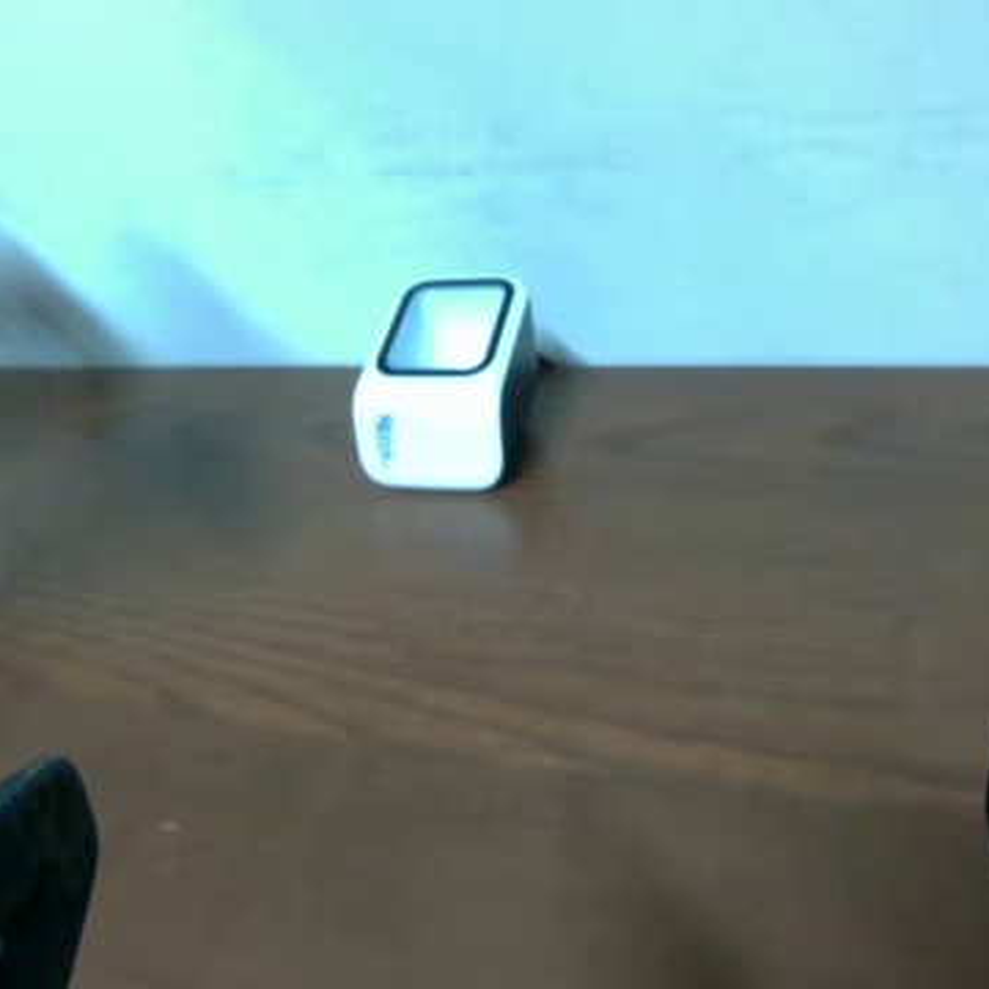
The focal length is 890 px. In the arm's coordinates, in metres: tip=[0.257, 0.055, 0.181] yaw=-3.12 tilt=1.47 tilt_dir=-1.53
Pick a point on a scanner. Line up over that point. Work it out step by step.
Scanner: pixel (446, 385)
Going straight down, the gripper lands: below the image
Gap right in the image ~ -0.056 m
Gap up in the image ~ 0.385 m
Image right, in the arm's axes = (cos(yaw), sin(yaw)) = (cos(-3.12), sin(-3.12)) = (-1.000, -0.022)
Image up, in the arm's axes = (-sin(yaw), cos(yaw)) = (0.022, -1.000)
Move = gap right * image right + gap up * image up = -0.056 * (-1.000, -0.022) + 0.385 * (0.022, -1.000) = (0.064, -0.384) m
New position = tip + move = (0.257, 0.055) + (0.064, -0.384) = (0.321, -0.329) m
Distance to move = sqrt(0.064**2 + (-0.384)**2) = 0.389 m
Already lined up (within 0.02 m)? 0.389 >= 0.02, so no
